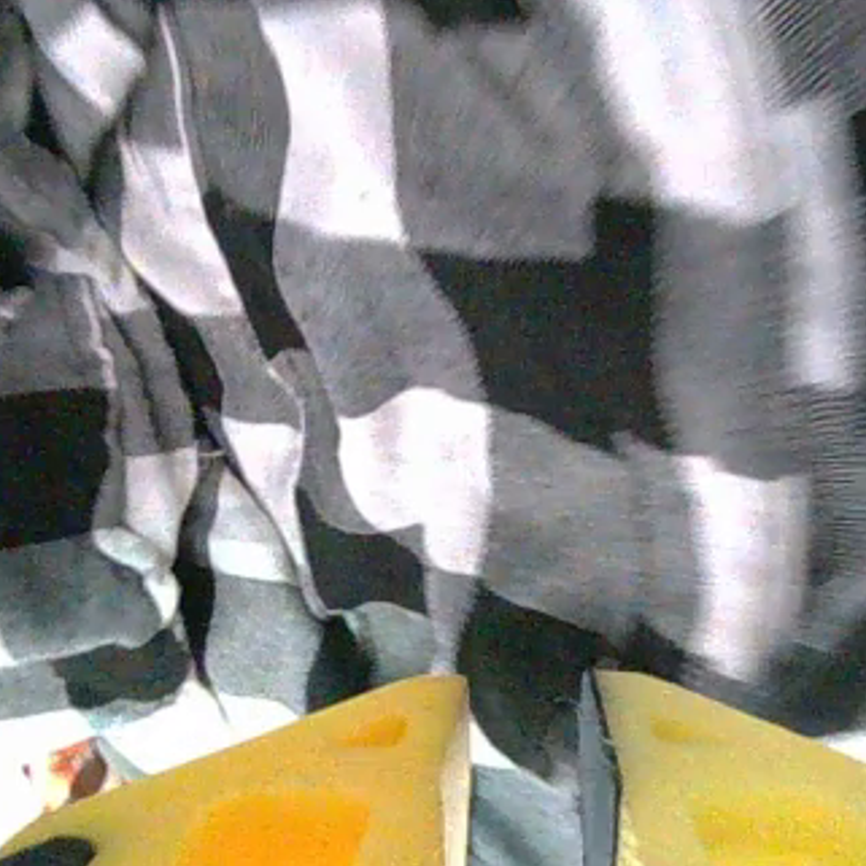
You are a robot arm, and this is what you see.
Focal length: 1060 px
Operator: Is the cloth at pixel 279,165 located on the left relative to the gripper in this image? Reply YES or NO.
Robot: YES
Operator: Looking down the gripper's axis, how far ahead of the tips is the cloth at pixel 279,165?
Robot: 11.8 centimetres
